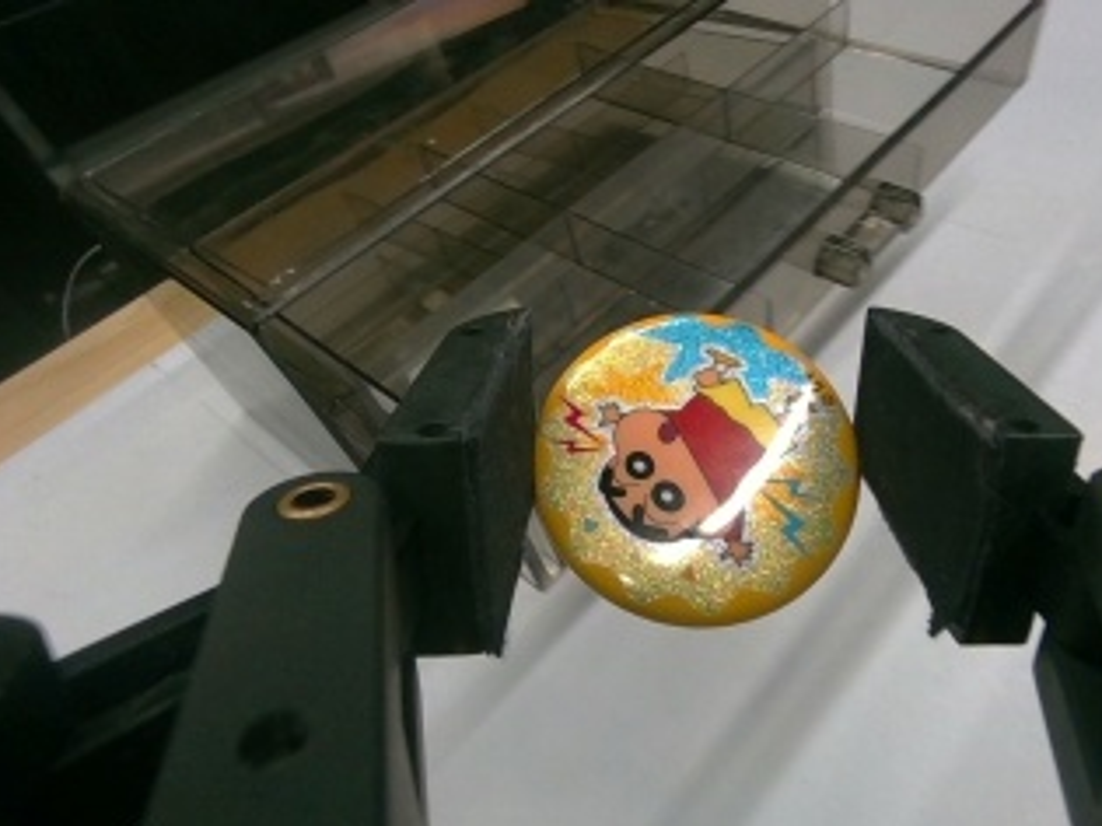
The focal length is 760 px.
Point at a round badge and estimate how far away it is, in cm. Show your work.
Location: (697, 453)
Edge pixels: (697, 316), (697, 624)
Size in pixels = 624 - 316 = 308 px
True size ~ 4.3 cm
Distance from the camera = focal length * true size / size in pixels = 760 * 4.3 / 308 = 10.6 cm
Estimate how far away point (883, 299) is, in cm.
28.4
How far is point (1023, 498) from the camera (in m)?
0.078
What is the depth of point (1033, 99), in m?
0.358
